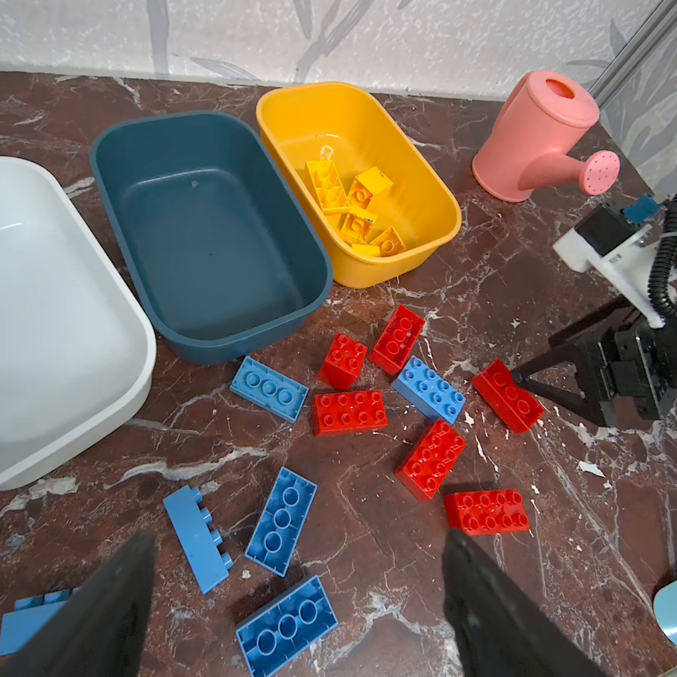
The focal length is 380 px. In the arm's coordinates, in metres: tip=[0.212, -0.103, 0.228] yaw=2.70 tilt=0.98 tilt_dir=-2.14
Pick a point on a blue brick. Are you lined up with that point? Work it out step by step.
Blue brick: at (272, 546)
Going straight down, the gripper lands at: (236, 560)
Error right in the picture ≈ 0.025 m
Error up in the picture ≈ 0.008 m
Picture right, in the arm's axes = (cos(yaw), sin(yaw)) = (cos(2.70), sin(2.70)) = (-0.904, 0.427)
Picture up, in the arm's axes = (-sin(yaw), cos(yaw)) = (-0.427, -0.904)
Move = error right × picture right + error up × picture up = 0.025 × (-0.904, 0.427) + 0.008 × (-0.427, -0.904) = (-0.026, 0.003) m
New position = tip + move = (0.212, -0.103) + (-0.026, 0.003) = (0.186, -0.100) m
Length of the move = √((-0.026)² + 0.003²) = 0.026 m
Lined up (within 0.02 m)? 0.026 ≥ 0.02, so no
